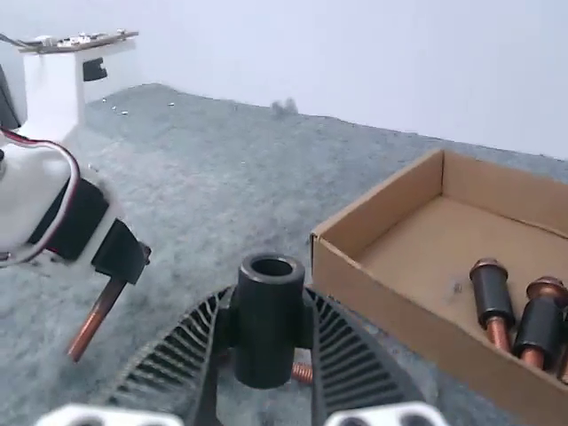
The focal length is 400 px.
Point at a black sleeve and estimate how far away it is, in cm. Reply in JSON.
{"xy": [266, 333], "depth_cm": 10.8}
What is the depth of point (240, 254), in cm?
28.6
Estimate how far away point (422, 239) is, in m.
0.289
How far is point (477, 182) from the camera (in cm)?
31.1
